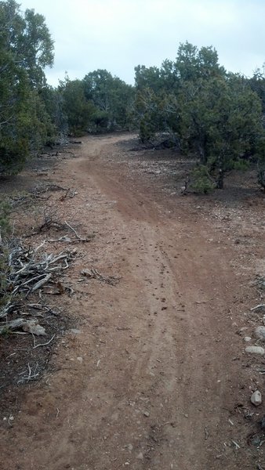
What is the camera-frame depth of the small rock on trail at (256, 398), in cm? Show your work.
Edges: (256, 389), (256, 406)
Real size across the line of sight ≈ 18.2 cm
Size in pixels = 406 - 389 = 17 px
Focal length ≈ 410 px
Depth = focal length × real size / size in pixels = 410 × 18.2 / 17 = 438.9 cm
